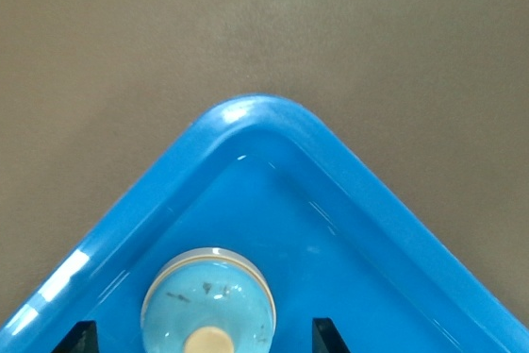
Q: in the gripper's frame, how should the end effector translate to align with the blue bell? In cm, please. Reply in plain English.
0.2 centimetres to the right and 0.9 centimetres up should do it.

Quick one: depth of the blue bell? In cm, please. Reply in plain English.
About 14.9 centimetres.

